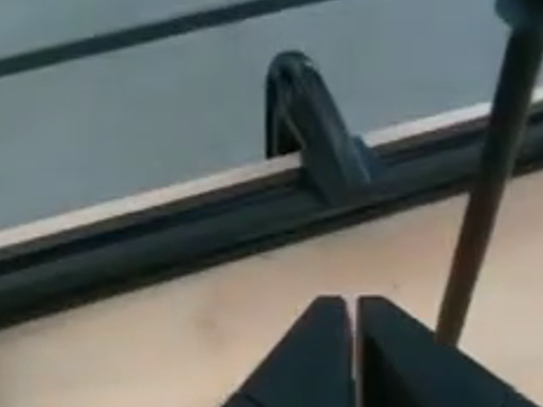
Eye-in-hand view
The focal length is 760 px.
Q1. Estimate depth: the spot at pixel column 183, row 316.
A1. 0.9 feet

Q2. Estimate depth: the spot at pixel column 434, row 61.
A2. 5.7 feet

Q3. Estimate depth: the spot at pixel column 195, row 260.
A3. 0.9 feet

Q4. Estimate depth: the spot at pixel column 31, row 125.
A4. 5.3 feet

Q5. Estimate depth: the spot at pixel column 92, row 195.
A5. 4.8 feet

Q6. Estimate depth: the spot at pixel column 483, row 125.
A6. 1.0 feet

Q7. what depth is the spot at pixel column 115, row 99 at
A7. 5.4 feet

